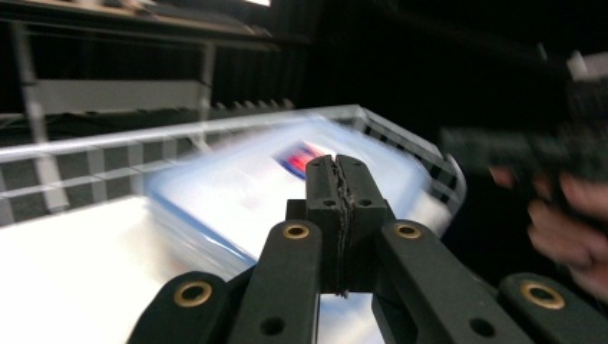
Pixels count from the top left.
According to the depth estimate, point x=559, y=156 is 21.4 cm from the camera.
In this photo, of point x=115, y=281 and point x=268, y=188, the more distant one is point x=268, y=188.
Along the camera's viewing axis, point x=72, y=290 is 17.4 cm out.
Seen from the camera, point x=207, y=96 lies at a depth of 177.0 cm.
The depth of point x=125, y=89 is 152.1 cm.
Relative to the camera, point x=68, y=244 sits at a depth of 19.5 cm.
